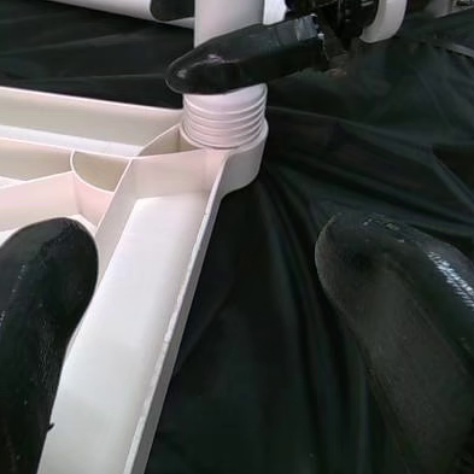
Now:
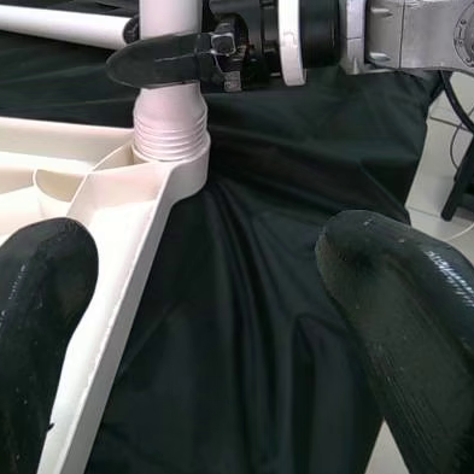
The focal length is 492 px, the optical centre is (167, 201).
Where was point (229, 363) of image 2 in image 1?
[293, 368]
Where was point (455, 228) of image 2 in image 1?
hidden
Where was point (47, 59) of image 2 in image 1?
[73, 27]
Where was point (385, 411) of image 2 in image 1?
on the gripper
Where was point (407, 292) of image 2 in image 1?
on the gripper
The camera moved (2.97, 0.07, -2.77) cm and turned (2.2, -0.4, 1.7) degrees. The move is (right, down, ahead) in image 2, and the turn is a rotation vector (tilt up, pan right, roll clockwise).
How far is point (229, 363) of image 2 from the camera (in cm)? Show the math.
Match in image 1: (293, 368)
Lens distortion: small
Without the rotation = (293, 368) rotated by (-2.2, 0.4, -1.7) degrees = (304, 386)
Shift in x = 304 − 229 = 75 px
Pixels from centre = 304 − 167 = 137 px
Depth = (focal length × move right − pixels from centre × move ahead) / shift = (492 × 2.97 − 137 × (-2.77)) / 75 = (1461.24 − (-379.49)) / 75 = 1840.73 / 75 = 24.5 cm
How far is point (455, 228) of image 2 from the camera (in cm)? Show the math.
Match in image 1: hidden, so can't triangulate
Depth by eye ≈ 101.8 cm
